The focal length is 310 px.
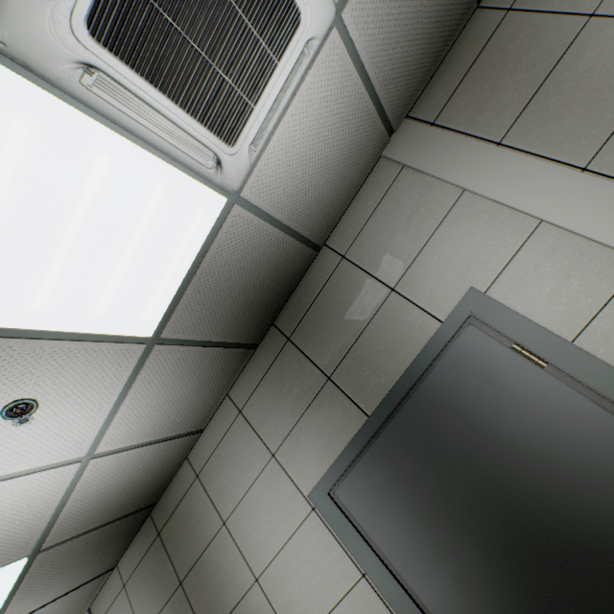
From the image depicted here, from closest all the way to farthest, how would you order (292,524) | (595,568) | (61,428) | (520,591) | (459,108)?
(595,568) < (520,591) < (61,428) < (459,108) < (292,524)

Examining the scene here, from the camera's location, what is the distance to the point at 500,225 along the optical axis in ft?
6.18

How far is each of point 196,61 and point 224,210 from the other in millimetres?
673

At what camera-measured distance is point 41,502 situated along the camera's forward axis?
6.70ft

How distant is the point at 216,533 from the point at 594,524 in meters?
2.66

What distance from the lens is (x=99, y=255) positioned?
1.40 meters

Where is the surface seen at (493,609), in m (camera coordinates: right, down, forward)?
(0.99, 1.61, 1.63)

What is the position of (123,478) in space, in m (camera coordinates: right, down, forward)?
(-1.49, 1.39, 2.49)

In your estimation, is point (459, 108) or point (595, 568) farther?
point (459, 108)

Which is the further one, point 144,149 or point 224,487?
point 224,487

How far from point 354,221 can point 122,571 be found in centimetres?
430

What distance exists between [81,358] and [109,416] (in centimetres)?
61

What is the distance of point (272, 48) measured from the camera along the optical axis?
1.34 meters

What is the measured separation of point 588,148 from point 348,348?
1830mm

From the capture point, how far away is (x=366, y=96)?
192cm

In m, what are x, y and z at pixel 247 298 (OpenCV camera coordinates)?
(-0.44, -0.06, 2.26)

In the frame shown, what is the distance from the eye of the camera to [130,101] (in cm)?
112

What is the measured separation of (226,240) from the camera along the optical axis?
6.01 ft

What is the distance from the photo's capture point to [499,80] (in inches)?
79.0

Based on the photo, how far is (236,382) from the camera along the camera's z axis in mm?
2820

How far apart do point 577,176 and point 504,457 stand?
1604 millimetres

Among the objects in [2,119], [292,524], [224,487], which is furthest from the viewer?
[224,487]

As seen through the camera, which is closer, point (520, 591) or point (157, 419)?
point (520, 591)
